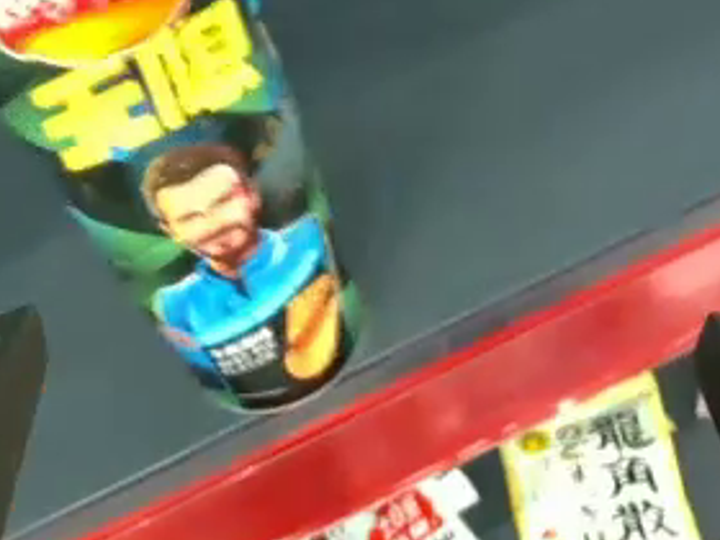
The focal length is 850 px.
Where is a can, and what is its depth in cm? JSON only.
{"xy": [88, 1], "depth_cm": 16.6}
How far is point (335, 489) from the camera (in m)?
0.292
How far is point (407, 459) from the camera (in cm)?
29.2
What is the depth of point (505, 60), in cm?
34.7
